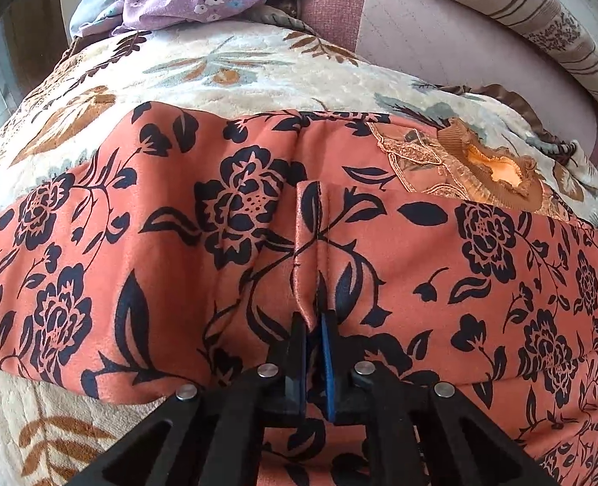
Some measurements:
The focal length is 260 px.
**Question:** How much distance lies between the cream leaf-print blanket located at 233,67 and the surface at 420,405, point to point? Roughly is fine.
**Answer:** 13 inches

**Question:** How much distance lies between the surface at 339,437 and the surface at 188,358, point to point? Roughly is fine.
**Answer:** 3 inches

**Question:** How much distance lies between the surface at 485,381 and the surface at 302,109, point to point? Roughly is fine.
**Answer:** 9 inches

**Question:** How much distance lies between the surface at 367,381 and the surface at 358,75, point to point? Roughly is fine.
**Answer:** 13 inches

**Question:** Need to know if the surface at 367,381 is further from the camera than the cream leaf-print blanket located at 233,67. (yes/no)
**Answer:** no

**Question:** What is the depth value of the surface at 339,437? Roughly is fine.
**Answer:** 4 inches

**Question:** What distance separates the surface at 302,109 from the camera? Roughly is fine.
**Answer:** 8 inches

